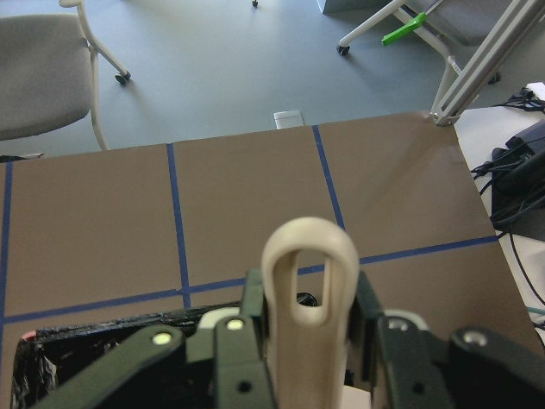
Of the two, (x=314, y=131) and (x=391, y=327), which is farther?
(x=314, y=131)

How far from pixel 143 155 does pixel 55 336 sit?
0.972ft

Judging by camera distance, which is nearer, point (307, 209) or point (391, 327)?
point (391, 327)

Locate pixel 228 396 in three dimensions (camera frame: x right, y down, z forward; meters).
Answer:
(-0.009, 0.038, 0.080)

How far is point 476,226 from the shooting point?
23.80 inches

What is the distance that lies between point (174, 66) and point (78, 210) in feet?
4.338

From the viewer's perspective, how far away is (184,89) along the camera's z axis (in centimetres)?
168.3

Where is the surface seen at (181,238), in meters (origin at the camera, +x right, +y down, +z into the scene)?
(-0.131, 0.049, 0.574)

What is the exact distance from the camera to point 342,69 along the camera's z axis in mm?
1782

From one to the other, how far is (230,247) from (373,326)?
0.468 metres

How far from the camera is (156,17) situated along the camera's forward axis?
187.4cm

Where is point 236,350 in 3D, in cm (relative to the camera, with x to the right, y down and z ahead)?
(-0.9, 3.5, 9.6)

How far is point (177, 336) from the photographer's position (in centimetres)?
10.2

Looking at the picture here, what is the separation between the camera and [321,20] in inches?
75.65

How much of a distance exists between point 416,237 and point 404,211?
0.142 ft

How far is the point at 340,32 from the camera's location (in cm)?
188.8

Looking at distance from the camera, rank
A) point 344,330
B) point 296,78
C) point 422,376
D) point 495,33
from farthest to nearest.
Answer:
point 296,78 → point 495,33 → point 344,330 → point 422,376

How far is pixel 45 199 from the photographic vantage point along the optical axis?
57.8 cm

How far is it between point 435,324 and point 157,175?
1.488 ft

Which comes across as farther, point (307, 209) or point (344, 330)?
point (307, 209)

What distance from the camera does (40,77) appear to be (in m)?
1.115

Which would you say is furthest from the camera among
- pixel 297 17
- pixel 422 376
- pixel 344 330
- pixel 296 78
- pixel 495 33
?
pixel 297 17

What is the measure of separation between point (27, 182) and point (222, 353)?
60.4 centimetres
